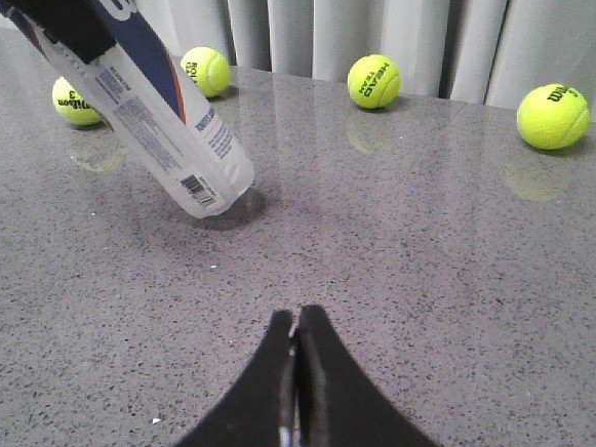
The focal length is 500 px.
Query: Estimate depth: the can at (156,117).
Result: 364 millimeters
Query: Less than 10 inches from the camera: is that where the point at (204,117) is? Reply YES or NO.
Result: NO
